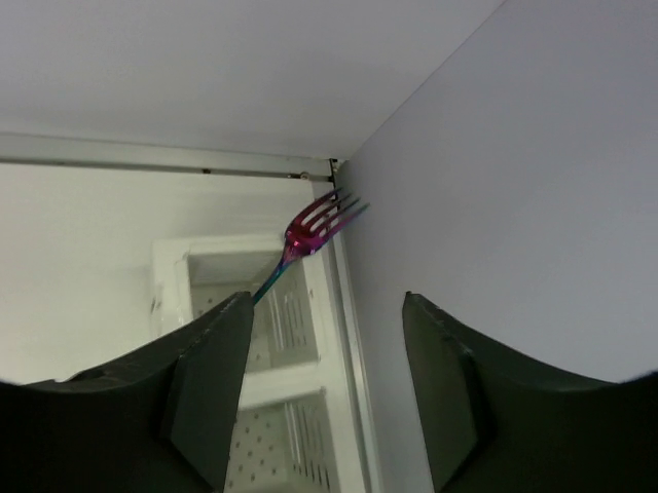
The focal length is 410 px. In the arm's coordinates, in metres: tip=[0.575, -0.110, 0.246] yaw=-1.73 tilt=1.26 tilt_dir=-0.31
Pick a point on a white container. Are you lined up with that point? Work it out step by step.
White container: pixel (299, 385)
Spot straight below the gripper: (209, 357)
Error right in the picture ≈ 0.034 m
Error up in the picture ≈ -0.026 m
Picture right, in the arm's axes = (cos(yaw), sin(yaw)) = (cos(-1.73), sin(-1.73)) = (-0.159, -0.987)
Picture up, in the arm's axes = (-sin(yaw), cos(yaw)) = (0.987, -0.159)
Move = error right × picture right + error up × picture up = 0.034 × (-0.159, -0.987) + (-0.026) × (0.987, -0.159) = (-0.031, -0.029) m
New position = tip + move = (0.575, -0.110) + (-0.031, -0.029) = (0.544, -0.139) m
Length of the move = √((-0.031)² + (-0.029)²) = 0.042 m
Lined up (within 0.02 m)? 0.042 ≥ 0.02, so no
